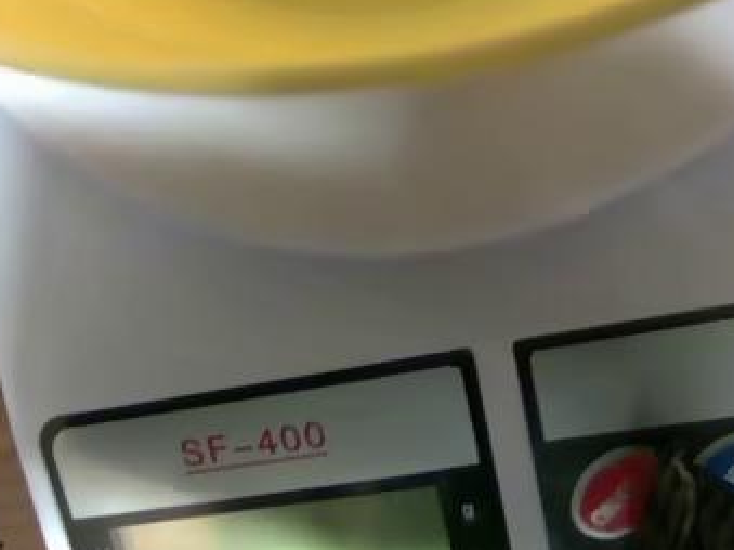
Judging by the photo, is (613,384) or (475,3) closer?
(475,3)

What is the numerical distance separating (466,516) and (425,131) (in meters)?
0.06

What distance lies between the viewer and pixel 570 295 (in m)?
0.10

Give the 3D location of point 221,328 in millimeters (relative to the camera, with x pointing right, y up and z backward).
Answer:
(-21, -8, -103)

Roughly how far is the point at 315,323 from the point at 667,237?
1.93 inches

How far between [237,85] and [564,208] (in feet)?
0.20

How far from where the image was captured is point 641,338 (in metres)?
0.10

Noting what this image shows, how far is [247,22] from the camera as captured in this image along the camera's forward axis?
0.07 metres

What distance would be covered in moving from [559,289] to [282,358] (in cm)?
4.0

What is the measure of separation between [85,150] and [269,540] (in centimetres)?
6.4

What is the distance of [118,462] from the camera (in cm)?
10.7

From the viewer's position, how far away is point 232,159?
8.9cm

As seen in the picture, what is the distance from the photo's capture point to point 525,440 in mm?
102

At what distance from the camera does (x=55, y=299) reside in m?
0.10

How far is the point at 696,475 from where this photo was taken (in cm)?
9.5

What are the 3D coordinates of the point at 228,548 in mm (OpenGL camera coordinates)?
(-22, -42, -109)

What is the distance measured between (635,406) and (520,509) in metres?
0.02

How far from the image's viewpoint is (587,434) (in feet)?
0.33

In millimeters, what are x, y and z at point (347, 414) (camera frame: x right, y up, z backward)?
(-3, -20, -103)

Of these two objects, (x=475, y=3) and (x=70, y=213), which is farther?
(x=70, y=213)
